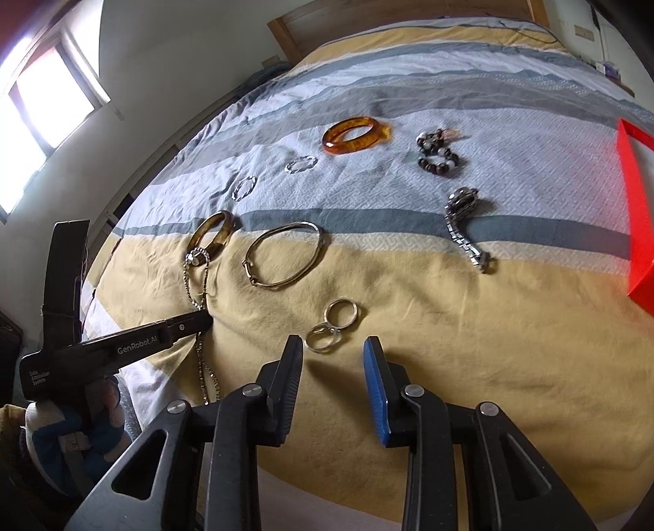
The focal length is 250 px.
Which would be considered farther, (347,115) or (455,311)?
(347,115)

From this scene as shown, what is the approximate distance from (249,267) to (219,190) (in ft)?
0.703

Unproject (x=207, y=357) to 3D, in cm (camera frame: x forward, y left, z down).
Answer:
(16.5, 9.3, 5.9)

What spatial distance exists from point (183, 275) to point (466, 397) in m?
0.271

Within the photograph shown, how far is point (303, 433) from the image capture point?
11.2cm

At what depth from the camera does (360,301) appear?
0.490 feet

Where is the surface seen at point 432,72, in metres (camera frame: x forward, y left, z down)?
(0.352, -0.201, -0.417)

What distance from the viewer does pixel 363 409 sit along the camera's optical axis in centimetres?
11.0

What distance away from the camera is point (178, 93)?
1.098 metres

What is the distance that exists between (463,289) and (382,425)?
92 millimetres

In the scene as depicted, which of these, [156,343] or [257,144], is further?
[257,144]

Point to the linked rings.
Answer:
(333, 325)

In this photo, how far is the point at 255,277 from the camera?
18.7cm

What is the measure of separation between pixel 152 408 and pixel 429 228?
0.260 meters

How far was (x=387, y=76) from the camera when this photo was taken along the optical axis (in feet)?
1.302

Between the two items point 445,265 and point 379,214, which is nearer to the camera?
point 445,265

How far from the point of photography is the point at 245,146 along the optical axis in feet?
1.430

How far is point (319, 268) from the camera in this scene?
173mm
